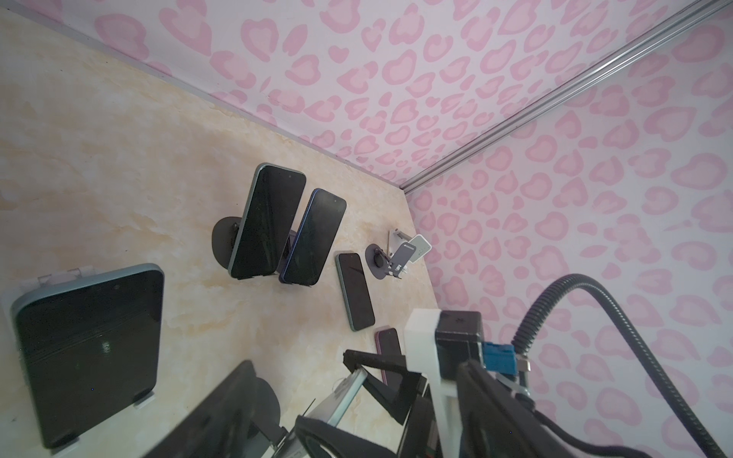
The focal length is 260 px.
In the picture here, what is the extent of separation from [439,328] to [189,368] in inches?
11.33

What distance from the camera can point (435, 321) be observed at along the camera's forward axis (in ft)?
0.533

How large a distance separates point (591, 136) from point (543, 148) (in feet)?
0.327

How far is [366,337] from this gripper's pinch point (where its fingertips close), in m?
0.447

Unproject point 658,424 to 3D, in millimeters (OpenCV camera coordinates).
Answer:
(630, 380, 534)

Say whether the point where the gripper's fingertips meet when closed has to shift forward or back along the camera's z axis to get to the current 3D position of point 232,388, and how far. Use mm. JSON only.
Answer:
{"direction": "back", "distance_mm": 17}

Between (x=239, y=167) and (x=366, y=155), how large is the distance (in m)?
0.393

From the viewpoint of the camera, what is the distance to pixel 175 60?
406 mm

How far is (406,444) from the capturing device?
167mm

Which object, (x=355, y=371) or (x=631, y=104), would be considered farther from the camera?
(x=631, y=104)

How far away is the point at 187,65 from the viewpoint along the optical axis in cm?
41.6

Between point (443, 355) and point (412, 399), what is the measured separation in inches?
4.21

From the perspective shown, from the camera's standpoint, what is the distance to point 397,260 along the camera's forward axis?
23.15 inches

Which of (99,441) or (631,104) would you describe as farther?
(631,104)

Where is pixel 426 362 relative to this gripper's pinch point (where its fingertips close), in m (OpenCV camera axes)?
(0.043, 0.025, 0.062)

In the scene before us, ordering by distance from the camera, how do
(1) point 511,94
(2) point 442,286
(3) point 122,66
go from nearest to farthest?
(3) point 122,66 < (1) point 511,94 < (2) point 442,286

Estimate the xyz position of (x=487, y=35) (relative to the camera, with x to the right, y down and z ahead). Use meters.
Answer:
(0.258, -0.356, 0.503)

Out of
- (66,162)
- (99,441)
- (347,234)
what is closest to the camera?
(99,441)

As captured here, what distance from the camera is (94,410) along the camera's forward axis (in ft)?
0.678

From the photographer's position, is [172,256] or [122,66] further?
[122,66]

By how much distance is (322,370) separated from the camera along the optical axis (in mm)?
412

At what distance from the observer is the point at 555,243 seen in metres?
0.677

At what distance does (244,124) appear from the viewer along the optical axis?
1.576ft

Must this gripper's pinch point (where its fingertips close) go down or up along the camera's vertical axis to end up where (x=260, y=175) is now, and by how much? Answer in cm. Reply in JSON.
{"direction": "up", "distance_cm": 10.8}

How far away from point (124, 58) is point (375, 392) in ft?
1.731

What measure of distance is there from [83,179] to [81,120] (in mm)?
73

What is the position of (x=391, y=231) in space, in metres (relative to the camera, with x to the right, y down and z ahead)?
(0.100, 0.006, 0.744)
